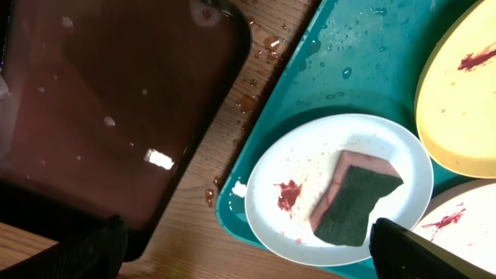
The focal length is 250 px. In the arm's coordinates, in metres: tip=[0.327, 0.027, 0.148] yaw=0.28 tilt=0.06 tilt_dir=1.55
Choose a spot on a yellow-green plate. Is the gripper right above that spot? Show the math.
Yellow-green plate: at (455, 108)
Spot straight below the gripper: (245, 111)
Offset right in the picture ≈ 0.192 m
Offset up in the picture ≈ 0.008 m
Picture right, in the arm's axes = (cos(yaw), sin(yaw)) = (cos(0.28), sin(0.28)) = (0.961, 0.276)
Picture up, in the arm's axes = (-sin(yaw), cos(yaw)) = (-0.276, 0.961)
Move = offset right × picture right + offset up × picture up = 0.192 × (0.961, 0.276) + 0.008 × (-0.276, 0.961) = (0.182, 0.061) m
Target = tip + move = (0.327, 0.027) + (0.182, 0.061) = (0.509, 0.088) m
Length of the move = √(0.182² + 0.061²) = 0.192 m
Lined up (within 0.02 m)? 0.192 ≥ 0.02, so no
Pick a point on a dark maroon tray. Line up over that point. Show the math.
Dark maroon tray: at (121, 69)
Spot straight below the gripper: (245, 111)
Offset right in the picture ≈ -0.109 m
Offset up in the picture ≈ 0.039 m
Picture right, in the arm's axes = (cos(yaw), sin(yaw)) = (cos(0.28), sin(0.28)) = (0.961, 0.276)
Picture up, in the arm's axes = (-sin(yaw), cos(yaw)) = (-0.276, 0.961)
Move = offset right × picture right + offset up × picture up = -0.109 × (0.961, 0.276) + 0.039 × (-0.276, 0.961) = (-0.116, 0.007) m
Target = tip + move = (0.327, 0.027) + (-0.116, 0.007) = (0.211, 0.034) m
Length of the move = √((-0.116)² + 0.007²) = 0.116 m
Lined up to begin with (within 0.02 m)? 0.116 ≥ 0.02, so no
